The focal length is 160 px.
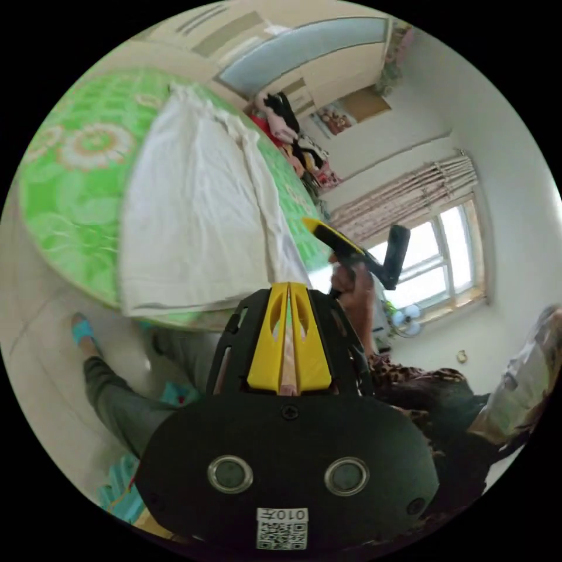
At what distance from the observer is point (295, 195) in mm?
631

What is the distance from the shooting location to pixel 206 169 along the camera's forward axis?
0.225m

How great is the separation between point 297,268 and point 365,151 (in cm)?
238.7

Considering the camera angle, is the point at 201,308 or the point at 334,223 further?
the point at 334,223

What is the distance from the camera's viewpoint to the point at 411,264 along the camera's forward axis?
237.6 centimetres

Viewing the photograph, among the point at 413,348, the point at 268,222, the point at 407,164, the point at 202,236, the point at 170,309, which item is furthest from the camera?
the point at 413,348

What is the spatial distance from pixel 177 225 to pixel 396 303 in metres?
3.430

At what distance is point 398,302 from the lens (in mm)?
2650

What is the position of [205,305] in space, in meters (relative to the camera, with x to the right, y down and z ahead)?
(-0.082, 0.021, 0.162)

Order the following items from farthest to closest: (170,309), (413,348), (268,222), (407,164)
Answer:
(413,348) → (407,164) → (268,222) → (170,309)

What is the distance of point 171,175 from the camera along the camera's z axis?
0.157 meters

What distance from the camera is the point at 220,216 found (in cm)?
22.9

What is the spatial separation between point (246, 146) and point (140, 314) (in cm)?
51.1

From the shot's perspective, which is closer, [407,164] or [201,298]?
[201,298]

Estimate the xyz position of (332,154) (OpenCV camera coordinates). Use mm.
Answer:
(686, -1803, 1758)

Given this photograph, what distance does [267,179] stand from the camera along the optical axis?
1.366 ft

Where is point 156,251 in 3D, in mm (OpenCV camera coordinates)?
(-120, -33, 127)

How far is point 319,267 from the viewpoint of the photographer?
20.99 inches

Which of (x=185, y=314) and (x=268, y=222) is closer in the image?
(x=185, y=314)

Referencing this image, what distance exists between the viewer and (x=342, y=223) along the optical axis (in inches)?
76.39

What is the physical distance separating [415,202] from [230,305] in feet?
7.920

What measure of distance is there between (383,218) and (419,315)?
1528 millimetres

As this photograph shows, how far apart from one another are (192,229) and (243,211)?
13.7cm
